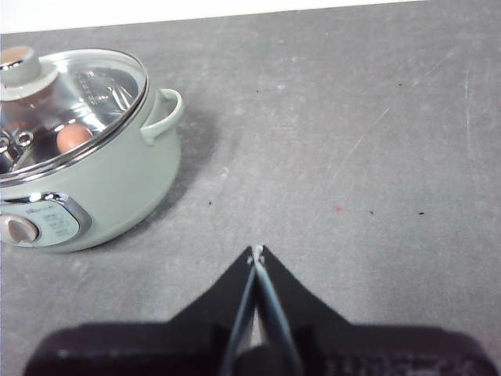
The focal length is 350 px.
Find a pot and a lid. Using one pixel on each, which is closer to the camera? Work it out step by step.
Pot: pixel (95, 184), depth ≈ 35.0 cm
Lid: pixel (74, 103), depth ≈ 47.6 cm
Comparison: 35.0 < 47.6
Closer to the camera: pot
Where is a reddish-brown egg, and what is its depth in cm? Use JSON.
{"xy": [74, 139], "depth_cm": 42.4}
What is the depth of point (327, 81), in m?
0.569
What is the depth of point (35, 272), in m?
0.414
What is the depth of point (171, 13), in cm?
79.2
